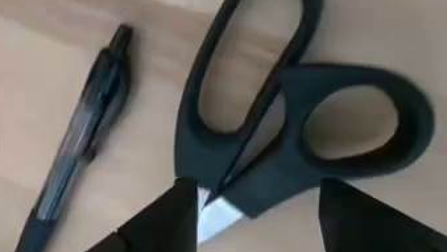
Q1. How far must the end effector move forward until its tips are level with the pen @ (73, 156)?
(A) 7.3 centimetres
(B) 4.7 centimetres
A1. (B) 4.7 centimetres

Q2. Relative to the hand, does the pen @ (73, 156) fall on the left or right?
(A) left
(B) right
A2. (A) left

